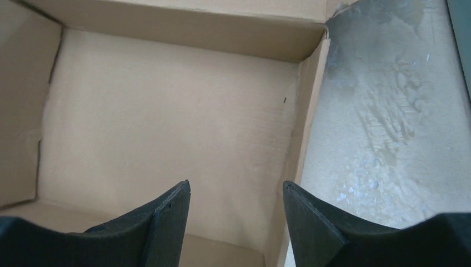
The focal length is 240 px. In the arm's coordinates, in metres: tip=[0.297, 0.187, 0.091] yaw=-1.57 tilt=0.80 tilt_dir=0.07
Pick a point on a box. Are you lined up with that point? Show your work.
Box: pixel (161, 89)
Going straight down, the gripper lands at: (243, 164)
Gap right in the image: about -0.079 m
Gap up in the image: about 0.070 m
Image right, in the arm's axes = (cos(yaw), sin(yaw)) = (cos(-1.57), sin(-1.57)) = (0.001, -1.000)
Image up, in the arm's axes = (-sin(yaw), cos(yaw)) = (1.000, 0.001)
Move = gap right * image right + gap up * image up = -0.079 * (0.001, -1.000) + 0.070 * (1.000, 0.001) = (0.070, 0.079) m
Goal = tip + move = (0.297, 0.187) + (0.070, 0.079) = (0.367, 0.266) m
Distance to move = sqrt(0.070^2 + 0.079^2) = 0.106 m
Lined up (within 0.02 m)? 0.106 >= 0.02, so no
